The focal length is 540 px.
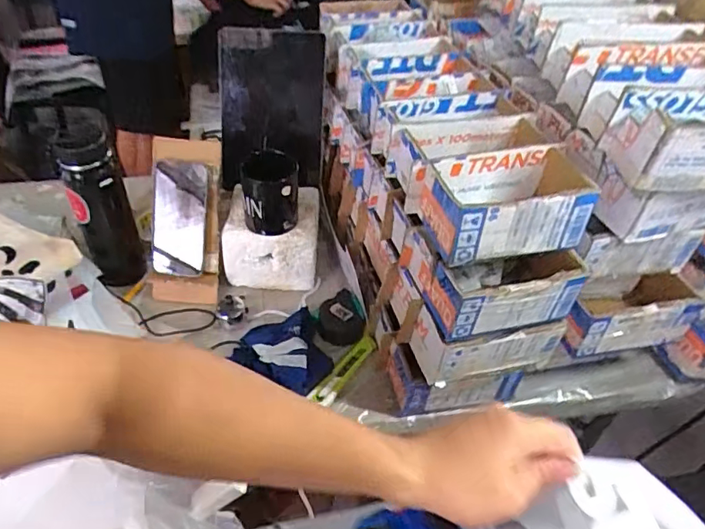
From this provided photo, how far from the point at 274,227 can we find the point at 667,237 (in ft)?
1.723

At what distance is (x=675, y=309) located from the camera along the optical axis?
71.0 centimetres

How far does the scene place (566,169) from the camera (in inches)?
26.48

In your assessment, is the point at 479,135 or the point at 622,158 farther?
the point at 479,135

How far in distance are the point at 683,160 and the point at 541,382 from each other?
36.7 cm

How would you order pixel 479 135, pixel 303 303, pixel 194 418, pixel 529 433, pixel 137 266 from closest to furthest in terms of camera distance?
pixel 194 418, pixel 529 433, pixel 479 135, pixel 303 303, pixel 137 266

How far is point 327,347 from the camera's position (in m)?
0.795

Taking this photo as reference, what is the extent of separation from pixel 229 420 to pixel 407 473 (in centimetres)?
12.4

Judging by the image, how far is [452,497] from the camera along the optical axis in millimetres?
367

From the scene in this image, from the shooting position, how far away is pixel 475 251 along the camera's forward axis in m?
0.578

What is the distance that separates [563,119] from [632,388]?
39.6cm

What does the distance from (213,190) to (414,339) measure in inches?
14.84

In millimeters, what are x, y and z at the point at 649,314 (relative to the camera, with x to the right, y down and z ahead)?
(366, 62, 702)

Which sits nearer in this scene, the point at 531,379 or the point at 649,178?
the point at 649,178

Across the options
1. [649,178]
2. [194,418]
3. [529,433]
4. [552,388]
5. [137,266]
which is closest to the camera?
[194,418]

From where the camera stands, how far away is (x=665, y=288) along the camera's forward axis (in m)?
0.814

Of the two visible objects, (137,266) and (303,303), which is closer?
(303,303)

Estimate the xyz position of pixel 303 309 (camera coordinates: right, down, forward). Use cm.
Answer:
(-7.7, 7.0, 82.7)

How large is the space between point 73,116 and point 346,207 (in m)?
2.065

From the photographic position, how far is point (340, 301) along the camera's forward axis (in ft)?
2.741

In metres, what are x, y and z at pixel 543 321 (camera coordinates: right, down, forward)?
(0.220, 0.066, 0.644)

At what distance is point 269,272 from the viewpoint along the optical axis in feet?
2.898

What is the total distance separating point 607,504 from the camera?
39.1 cm
